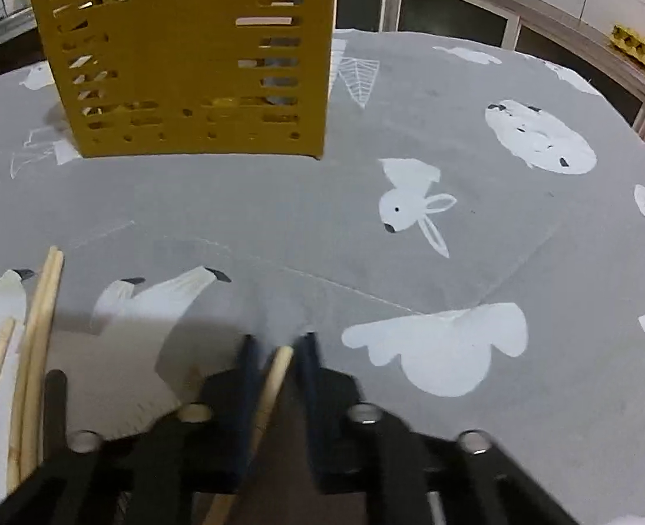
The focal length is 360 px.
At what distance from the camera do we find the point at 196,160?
0.183m

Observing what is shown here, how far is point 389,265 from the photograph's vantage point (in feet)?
0.494

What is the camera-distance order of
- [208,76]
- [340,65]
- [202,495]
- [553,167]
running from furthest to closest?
1. [340,65]
2. [553,167]
3. [208,76]
4. [202,495]

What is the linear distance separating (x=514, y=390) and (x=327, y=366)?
0.075 metres

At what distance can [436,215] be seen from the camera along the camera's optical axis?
0.558 ft

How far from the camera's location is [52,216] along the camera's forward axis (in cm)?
15.2

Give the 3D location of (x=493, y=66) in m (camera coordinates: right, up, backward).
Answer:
(0.180, 0.193, -0.300)

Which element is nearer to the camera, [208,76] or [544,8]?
[208,76]

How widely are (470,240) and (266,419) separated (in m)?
0.120

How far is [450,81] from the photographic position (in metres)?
0.262

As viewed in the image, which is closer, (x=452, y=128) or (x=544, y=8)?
(x=452, y=128)

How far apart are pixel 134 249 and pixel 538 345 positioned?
17.9cm

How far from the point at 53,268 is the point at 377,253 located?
145 mm

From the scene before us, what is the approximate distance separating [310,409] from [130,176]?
0.156m

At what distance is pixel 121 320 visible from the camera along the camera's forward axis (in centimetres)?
12.3

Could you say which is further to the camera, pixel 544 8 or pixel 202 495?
pixel 544 8

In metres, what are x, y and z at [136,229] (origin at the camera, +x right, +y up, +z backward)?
(-0.085, 0.015, -0.151)

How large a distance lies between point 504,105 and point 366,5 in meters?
1.206

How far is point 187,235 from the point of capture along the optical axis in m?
0.151

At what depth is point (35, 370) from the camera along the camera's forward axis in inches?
4.01

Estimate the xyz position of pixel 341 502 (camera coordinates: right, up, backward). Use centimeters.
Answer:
(0.8, -7.5, -9.5)

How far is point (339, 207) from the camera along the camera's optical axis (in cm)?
16.8

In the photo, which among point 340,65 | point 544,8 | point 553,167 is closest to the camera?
point 553,167
